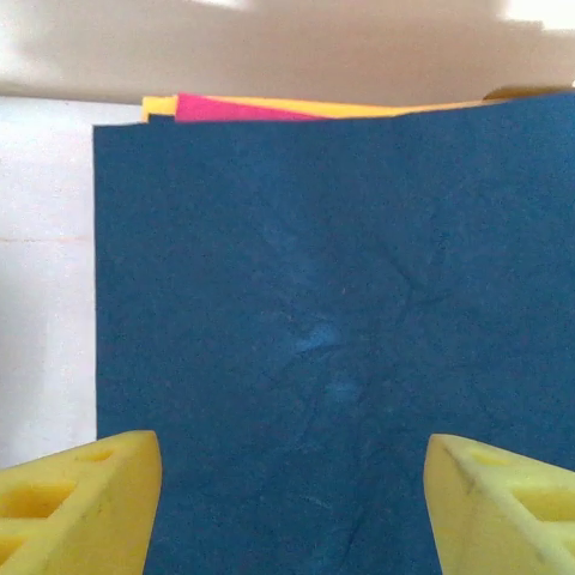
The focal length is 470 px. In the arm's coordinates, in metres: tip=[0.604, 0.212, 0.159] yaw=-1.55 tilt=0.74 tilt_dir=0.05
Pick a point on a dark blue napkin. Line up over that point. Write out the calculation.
Dark blue napkin: pixel (362, 322)
Where the gripper would land: (297, 442)
Gap right in the picture ~ 0.022 m
Gap up in the picture ~ 0.041 m
Picture right, in the arm's axes = (cos(yaw), sin(yaw)) = (cos(-1.55), sin(-1.55)) = (0.021, -1.000)
Picture up, in the arm's axes = (-sin(yaw), cos(yaw)) = (1.000, 0.021)
Move = gap right * picture right + gap up * picture up = 0.022 * (0.021, -1.000) + 0.041 * (1.000, 0.021) = (0.041, -0.021) m
Target = tip + move = (0.604, 0.212) + (0.041, -0.021) = (0.645, 0.191) m
Distance to move = sqrt(0.041**2 + (-0.021)**2) = 0.046 m
Already lined up (within 0.02 m)? 0.046 >= 0.02, so no
